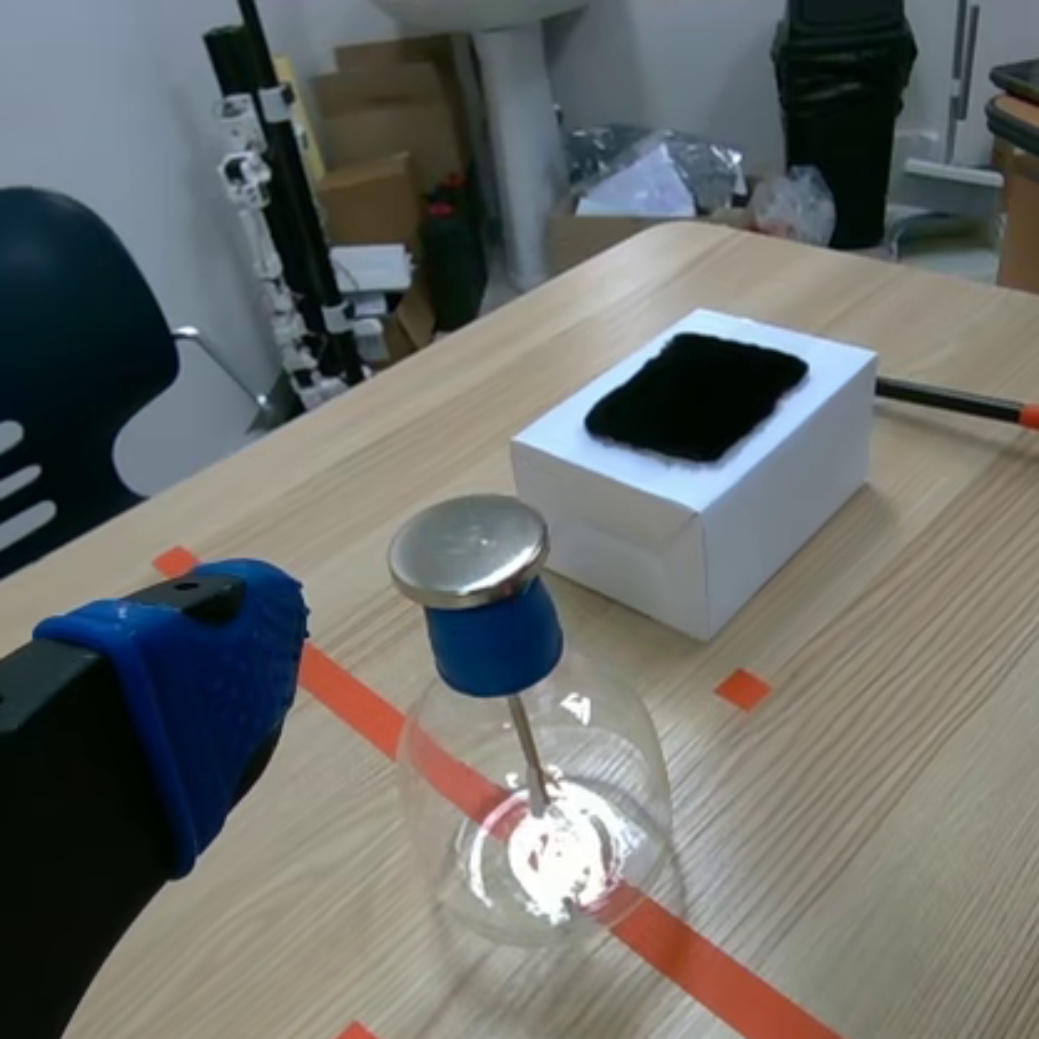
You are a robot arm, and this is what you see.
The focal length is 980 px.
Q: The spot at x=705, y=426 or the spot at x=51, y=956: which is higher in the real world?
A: spot at x=51, y=956
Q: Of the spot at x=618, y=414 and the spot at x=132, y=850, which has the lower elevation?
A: spot at x=618, y=414
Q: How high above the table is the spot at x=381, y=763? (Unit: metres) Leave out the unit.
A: 0.000
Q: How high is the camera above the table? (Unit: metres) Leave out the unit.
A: 0.321
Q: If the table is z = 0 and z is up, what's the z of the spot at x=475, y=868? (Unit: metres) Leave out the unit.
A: 0.053
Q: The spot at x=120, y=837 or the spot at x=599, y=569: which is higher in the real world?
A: spot at x=120, y=837
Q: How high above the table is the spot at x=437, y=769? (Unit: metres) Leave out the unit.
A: 0.081
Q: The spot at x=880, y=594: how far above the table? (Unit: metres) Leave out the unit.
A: 0.000
